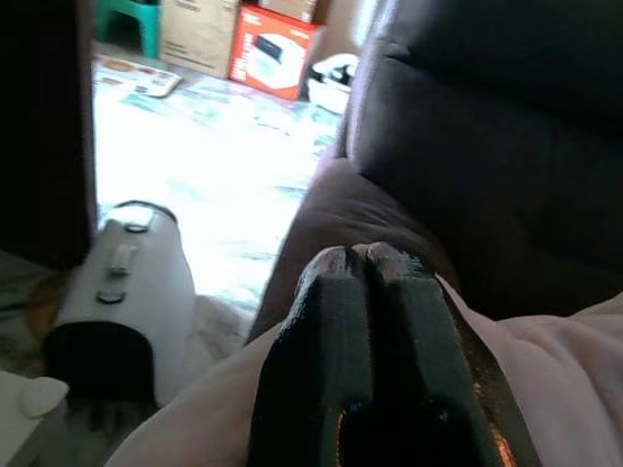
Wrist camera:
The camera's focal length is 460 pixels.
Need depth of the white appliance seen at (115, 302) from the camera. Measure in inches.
32.3 inches from the camera.
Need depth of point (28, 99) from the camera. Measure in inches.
35.2 inches from the camera.
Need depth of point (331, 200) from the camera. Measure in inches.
25.2 inches from the camera.
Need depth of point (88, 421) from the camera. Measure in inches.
33.9 inches from the camera.
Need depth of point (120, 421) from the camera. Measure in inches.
34.4 inches from the camera.
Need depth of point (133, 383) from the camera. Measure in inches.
34.9 inches from the camera.
